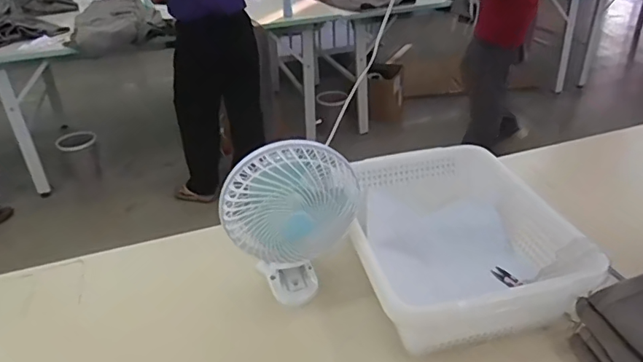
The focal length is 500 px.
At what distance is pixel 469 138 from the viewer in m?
2.499

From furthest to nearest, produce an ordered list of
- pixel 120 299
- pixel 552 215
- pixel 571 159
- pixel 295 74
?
pixel 295 74 → pixel 571 159 → pixel 120 299 → pixel 552 215

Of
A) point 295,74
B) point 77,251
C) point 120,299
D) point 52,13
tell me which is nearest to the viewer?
point 120,299

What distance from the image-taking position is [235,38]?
2.024 metres

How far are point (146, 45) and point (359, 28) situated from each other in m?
1.025

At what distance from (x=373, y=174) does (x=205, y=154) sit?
1451 mm

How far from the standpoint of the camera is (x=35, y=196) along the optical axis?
233.7 centimetres

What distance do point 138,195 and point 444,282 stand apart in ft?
5.530

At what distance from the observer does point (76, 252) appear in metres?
2.075

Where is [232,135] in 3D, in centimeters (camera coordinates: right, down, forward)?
(-40.7, -20.8, 230.9)

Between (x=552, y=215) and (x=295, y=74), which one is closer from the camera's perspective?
(x=552, y=215)

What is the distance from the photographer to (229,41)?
202.1 centimetres

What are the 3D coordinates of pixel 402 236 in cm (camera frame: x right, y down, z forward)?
(15.2, 10.4, 93.7)

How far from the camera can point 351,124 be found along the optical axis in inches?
106.31

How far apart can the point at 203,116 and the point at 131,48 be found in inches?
15.61

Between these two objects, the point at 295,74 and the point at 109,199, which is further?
the point at 295,74

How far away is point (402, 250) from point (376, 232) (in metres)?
0.059

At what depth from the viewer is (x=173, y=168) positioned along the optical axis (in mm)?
2317

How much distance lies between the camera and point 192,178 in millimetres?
2331

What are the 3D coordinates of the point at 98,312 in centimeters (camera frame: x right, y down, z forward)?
(-41.6, 24.5, 94.8)

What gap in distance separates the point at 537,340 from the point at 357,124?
2.021 meters

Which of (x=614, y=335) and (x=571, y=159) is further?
(x=571, y=159)

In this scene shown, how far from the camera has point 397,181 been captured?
3.318 feet
